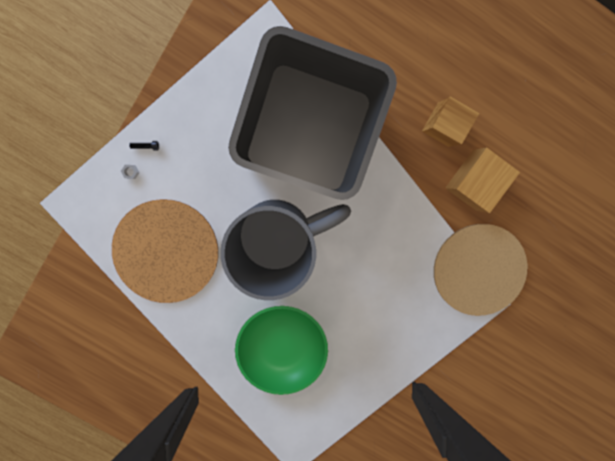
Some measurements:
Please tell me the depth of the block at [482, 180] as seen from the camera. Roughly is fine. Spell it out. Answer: Thirty-five centimetres.
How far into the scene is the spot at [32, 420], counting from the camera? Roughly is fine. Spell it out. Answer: One hundred thirty-three centimetres.
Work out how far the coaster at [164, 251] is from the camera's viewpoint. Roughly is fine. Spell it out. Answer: Thirty-seven centimetres.
